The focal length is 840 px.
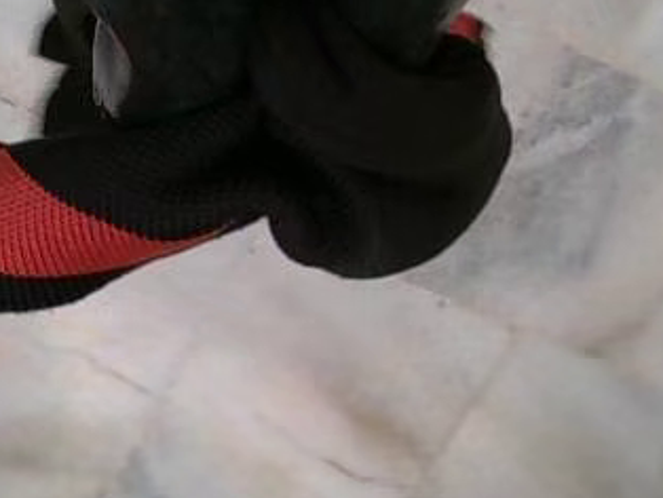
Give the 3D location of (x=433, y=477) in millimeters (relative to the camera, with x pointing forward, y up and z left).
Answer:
(841, -221, -97)

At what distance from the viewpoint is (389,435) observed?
0.81 metres

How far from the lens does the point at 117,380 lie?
729 millimetres

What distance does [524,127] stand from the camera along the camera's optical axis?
2.377 feet

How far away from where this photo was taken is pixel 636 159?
29.75 inches

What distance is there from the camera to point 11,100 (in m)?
0.64

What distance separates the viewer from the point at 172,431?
758 millimetres

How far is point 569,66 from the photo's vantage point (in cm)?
71.2

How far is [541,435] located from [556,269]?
17.7 centimetres

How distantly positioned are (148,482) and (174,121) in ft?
2.46

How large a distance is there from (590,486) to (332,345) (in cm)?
32.7

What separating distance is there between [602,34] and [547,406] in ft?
1.16

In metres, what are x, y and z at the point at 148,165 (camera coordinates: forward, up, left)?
(0.076, 0.008, 0.017)

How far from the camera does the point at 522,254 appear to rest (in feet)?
2.52

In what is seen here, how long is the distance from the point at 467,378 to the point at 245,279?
236mm

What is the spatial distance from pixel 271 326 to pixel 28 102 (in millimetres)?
279

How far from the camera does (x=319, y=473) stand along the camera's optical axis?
2.659 ft

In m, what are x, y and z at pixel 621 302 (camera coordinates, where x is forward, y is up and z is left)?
(0.809, -0.049, -0.266)
